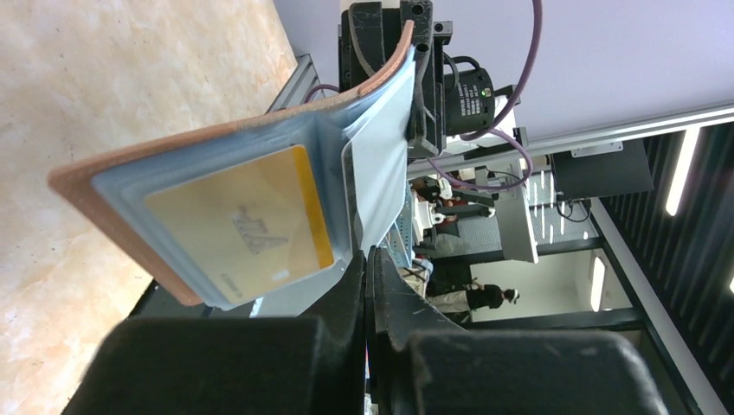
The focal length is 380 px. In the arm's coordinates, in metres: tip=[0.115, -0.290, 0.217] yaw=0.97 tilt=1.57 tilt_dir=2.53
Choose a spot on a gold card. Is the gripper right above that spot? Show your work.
Gold card: pixel (241, 215)
Going straight down, the gripper lands at: (270, 274)
Offset right in the image ≈ -0.036 m
Offset up in the image ≈ 0.003 m
Image right, in the arm's axes = (cos(yaw), sin(yaw)) = (cos(0.97), sin(0.97)) = (0.565, 0.825)
Image up, in the arm's axes = (-sin(yaw), cos(yaw)) = (-0.825, 0.565)
Move = offset right × image right + offset up × image up = -0.036 × (0.565, 0.825) + 0.003 × (-0.825, 0.565) = (-0.023, -0.028) m
Goal = tip + move = (0.115, -0.290) + (-0.023, -0.028) = (0.092, -0.318) m
Distance to move = √((-0.023)² + (-0.028)²) = 0.036 m
Lined up (within 0.02 m)? 0.036 ≥ 0.02, so no
